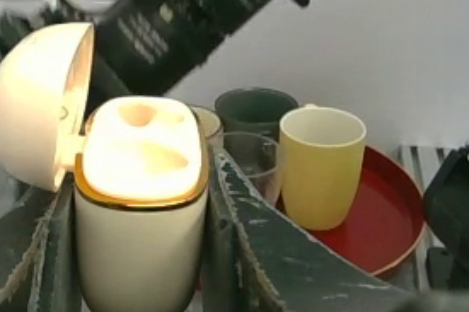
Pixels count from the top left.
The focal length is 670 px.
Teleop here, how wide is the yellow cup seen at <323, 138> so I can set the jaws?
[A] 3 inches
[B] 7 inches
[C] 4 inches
A
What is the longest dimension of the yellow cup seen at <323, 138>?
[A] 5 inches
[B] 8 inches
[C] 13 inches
A
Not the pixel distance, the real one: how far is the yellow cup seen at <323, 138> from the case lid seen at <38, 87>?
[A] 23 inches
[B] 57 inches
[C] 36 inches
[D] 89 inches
A
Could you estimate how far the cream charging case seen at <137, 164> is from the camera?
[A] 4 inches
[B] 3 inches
A
